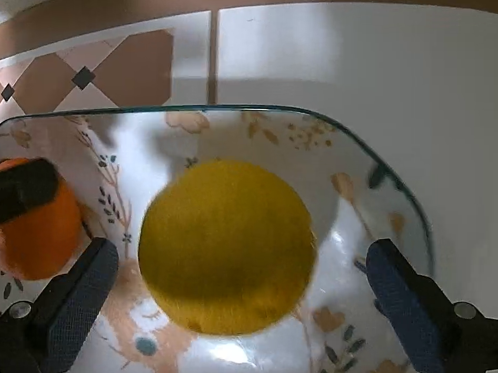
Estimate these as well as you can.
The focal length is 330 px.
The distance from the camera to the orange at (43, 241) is 12.9 centimetres.
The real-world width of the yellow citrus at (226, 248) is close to 5.5 centimetres.
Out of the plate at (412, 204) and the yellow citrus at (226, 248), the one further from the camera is the plate.
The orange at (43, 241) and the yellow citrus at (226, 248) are 10.0 centimetres apart.
